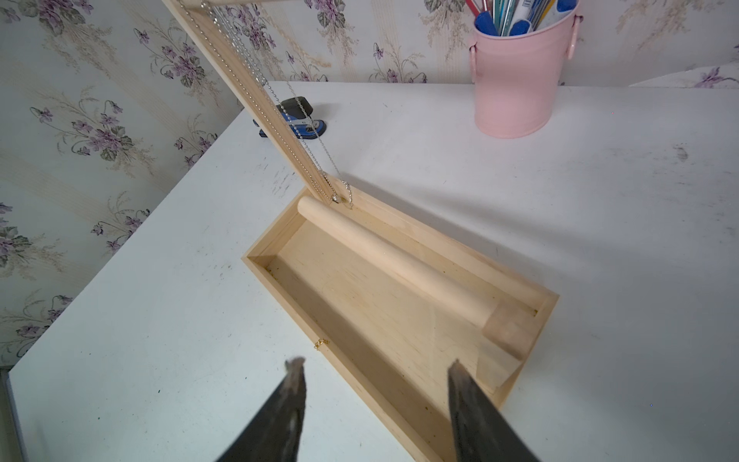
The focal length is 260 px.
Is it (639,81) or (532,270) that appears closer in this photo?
(532,270)

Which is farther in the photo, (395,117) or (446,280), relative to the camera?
(395,117)

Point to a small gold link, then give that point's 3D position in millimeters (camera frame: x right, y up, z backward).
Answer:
[320, 343], at (-47, -97, -237)

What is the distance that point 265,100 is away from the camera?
24.9 centimetres

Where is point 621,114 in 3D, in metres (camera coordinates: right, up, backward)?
(0.287, 0.123, -0.297)

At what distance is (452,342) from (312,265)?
183mm

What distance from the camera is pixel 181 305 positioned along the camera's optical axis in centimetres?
37.1

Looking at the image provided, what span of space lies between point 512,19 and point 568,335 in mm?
309

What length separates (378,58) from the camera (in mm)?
479

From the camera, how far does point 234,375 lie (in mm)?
291

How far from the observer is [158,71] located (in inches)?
21.50

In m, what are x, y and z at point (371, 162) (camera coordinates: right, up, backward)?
(-0.001, 0.094, -0.391)

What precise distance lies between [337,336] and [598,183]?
307 millimetres

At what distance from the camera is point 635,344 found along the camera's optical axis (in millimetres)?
197

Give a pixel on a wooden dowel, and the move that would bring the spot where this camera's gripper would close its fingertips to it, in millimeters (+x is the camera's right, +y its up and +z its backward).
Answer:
[399, 260], offset (13, 36, -33)

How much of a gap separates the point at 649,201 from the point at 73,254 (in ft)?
2.911

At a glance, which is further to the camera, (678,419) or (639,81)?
(639,81)

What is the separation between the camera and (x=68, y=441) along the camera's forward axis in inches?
12.54

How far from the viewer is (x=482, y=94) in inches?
12.20
